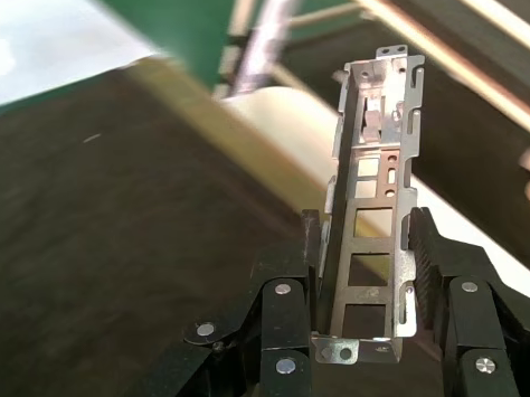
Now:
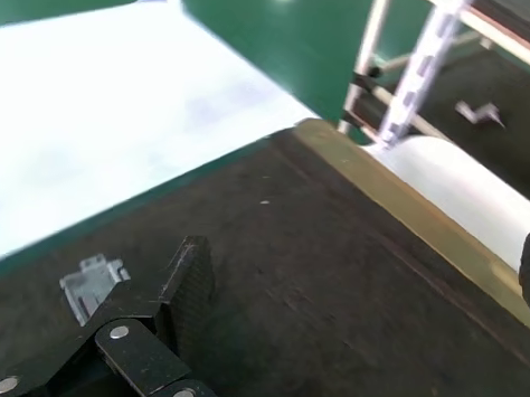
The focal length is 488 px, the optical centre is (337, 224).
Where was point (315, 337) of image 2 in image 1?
[138, 270]
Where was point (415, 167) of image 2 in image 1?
[271, 117]
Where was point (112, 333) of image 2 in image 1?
on the gripper
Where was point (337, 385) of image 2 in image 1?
[158, 316]
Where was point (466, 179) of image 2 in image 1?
[322, 131]
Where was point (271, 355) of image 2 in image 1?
[86, 288]
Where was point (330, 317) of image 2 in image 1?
[156, 251]
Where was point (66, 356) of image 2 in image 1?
on the gripper
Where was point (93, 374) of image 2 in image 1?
on the gripper
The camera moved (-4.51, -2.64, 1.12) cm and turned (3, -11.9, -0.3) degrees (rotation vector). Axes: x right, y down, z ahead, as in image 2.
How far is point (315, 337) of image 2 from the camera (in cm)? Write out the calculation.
In image 1: (138, 270)
Lens distortion: small
Without the rotation = (138, 270) rotated by (-3, 11.9, 0.3) degrees = (247, 292)
Parallax in x = 247 − 315 = -68 px
Pixels from centre = 247 − 337 = -90 px
Depth = (focal length × move right − pixels from centre × move ahead) / parallax = (488 × (-4.51) − (-90) × 1.12) / (-68) = (-2200.88 − (-100.8)) / (-68) = -2100.08 / (-68) = 30.9 cm
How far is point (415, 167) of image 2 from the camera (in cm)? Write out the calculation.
In image 1: (271, 117)
Lens distortion: small
Without the rotation = (271, 117) rotated by (-3, 11.9, 0.3) degrees = (373, 144)
Parallax in x = 373 − 415 = -42 px
Pixels from centre = 373 − 337 = 36 px
Depth = (focal length × move right − pixels from centre × move ahead) / parallax = (488 × (-4.51) − 36 × 1.12) / (-42) = (-2200.88 − 40.32) / (-42) = -2241.2 / (-42) = 53.4 cm
